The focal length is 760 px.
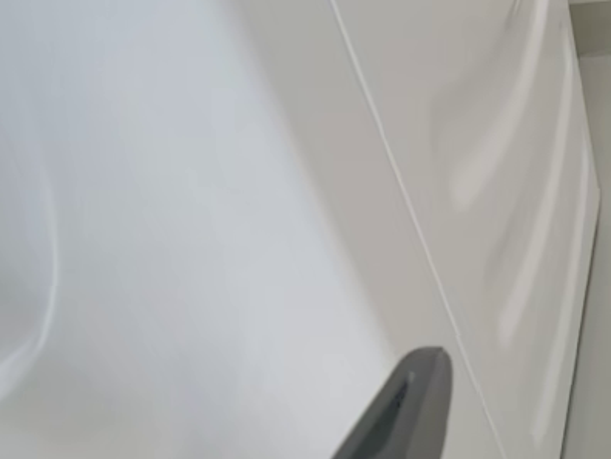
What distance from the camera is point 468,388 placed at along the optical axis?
33.4 cm

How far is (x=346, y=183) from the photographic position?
0.248 metres

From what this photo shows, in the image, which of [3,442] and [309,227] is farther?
[3,442]

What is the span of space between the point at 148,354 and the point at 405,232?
0.107 metres

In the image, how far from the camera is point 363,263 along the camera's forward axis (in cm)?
25.6

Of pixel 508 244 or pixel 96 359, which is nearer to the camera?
pixel 96 359

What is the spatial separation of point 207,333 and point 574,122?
389 millimetres

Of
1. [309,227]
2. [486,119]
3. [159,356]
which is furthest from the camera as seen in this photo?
[486,119]

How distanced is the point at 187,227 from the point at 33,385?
0.449ft

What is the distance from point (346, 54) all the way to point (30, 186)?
113 mm

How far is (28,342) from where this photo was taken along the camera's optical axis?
0.348 meters

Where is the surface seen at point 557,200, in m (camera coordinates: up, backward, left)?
(0.021, -0.510, -0.172)

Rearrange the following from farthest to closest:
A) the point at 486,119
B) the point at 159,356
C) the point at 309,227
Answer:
the point at 486,119
the point at 159,356
the point at 309,227

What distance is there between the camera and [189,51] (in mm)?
215

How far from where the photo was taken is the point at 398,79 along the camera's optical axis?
0.285 meters

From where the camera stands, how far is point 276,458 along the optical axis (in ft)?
1.117

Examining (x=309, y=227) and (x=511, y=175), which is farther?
(x=511, y=175)

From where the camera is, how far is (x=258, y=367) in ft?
0.981

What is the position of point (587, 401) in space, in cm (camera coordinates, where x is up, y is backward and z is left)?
(-12.6, -51.4, -19.7)

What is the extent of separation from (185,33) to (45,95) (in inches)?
2.12

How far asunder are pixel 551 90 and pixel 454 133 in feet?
0.695

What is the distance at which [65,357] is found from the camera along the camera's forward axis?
0.336 metres

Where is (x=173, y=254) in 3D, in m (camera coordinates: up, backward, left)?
(-0.008, -0.272, 0.040)
